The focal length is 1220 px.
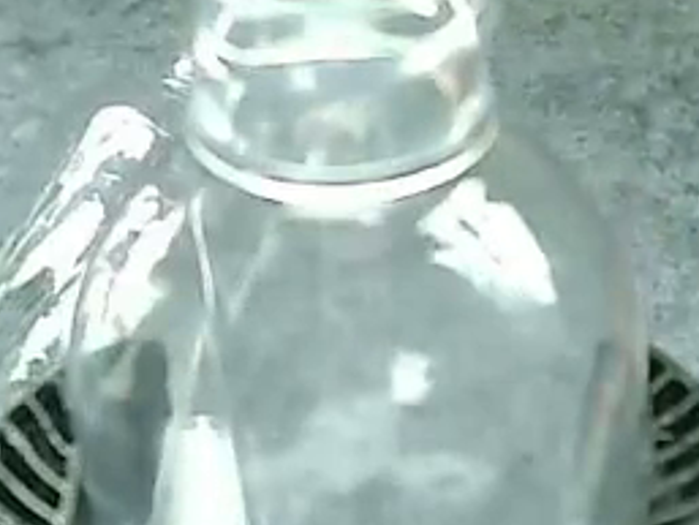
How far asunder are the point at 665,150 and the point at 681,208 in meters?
0.014

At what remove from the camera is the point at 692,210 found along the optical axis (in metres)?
0.236

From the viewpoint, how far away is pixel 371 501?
0.107 m

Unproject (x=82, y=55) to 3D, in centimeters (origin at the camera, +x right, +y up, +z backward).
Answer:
(-6.0, 4.6, -26.9)

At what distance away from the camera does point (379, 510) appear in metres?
0.107

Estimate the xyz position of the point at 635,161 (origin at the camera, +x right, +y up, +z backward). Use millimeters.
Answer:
(56, 20, -243)

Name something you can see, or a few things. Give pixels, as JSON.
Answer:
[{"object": "bottle", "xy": [344, 208]}]

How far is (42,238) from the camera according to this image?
24.0cm

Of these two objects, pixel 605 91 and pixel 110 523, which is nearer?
pixel 110 523

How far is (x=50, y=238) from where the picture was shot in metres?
0.240

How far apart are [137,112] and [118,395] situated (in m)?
0.153

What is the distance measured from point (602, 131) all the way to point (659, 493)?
0.490ft

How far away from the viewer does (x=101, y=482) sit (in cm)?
11.3

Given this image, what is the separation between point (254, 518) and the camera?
10.8 centimetres

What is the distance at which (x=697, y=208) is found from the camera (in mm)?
236
